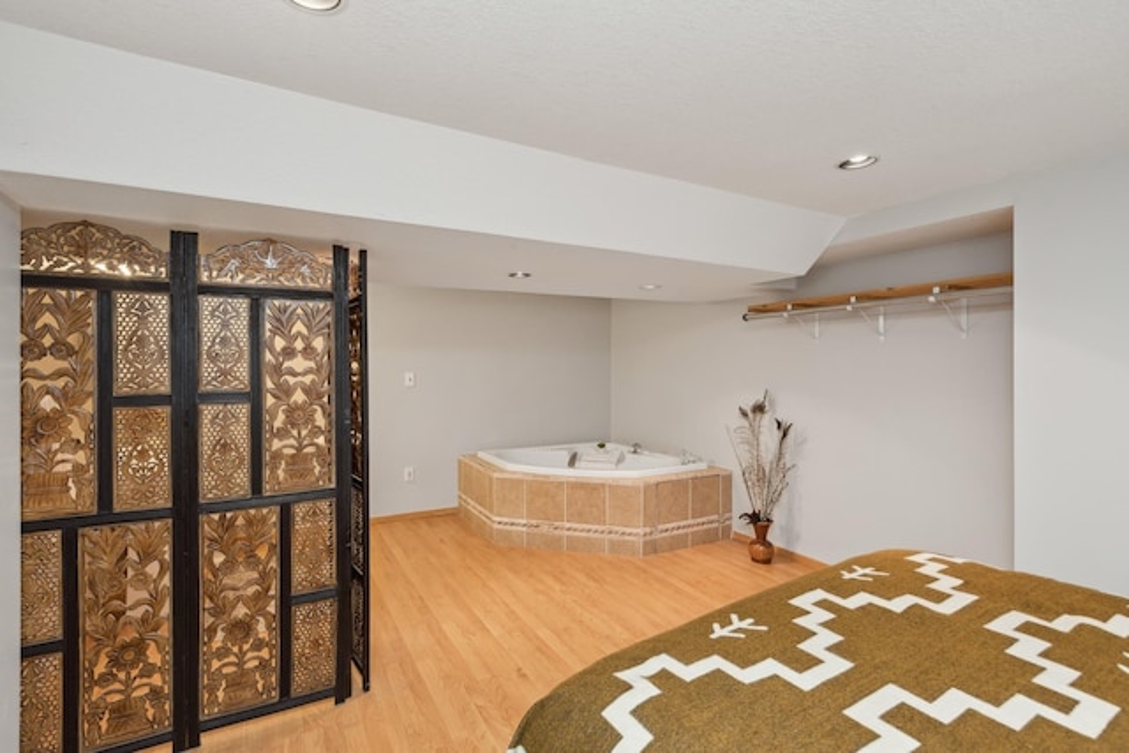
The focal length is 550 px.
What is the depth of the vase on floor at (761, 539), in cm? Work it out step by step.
Edges: (761, 520), (761, 564)
True span ≈ 29.9 cm
Apparent span = 564 - 520 = 44 px
Depth = focal length · true span / apparent span = 550 · 29.9 / 44 = 373.8 cm
